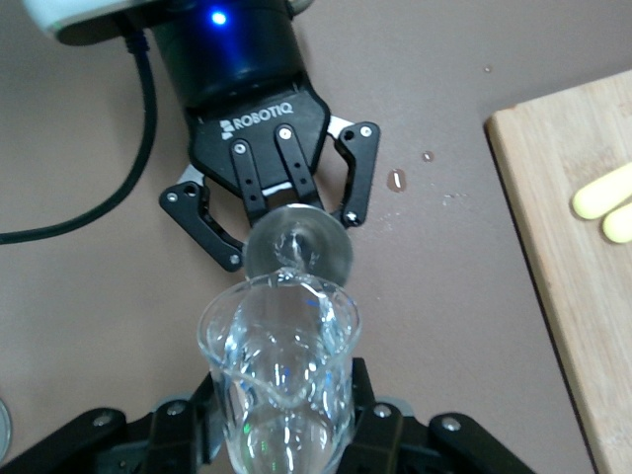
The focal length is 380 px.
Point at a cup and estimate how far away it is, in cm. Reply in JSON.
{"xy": [277, 336], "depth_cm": 13.3}
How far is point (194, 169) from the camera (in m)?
0.188
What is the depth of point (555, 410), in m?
0.272
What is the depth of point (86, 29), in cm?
13.9
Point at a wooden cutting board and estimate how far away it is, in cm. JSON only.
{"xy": [556, 142], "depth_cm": 26.6}
